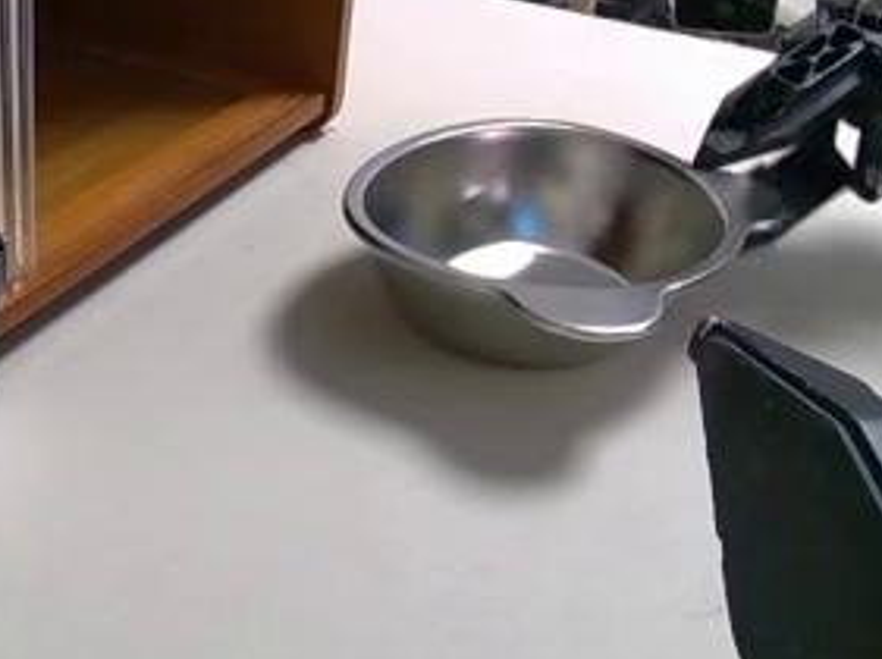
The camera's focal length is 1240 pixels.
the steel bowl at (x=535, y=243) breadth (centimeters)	11
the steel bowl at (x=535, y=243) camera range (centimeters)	44
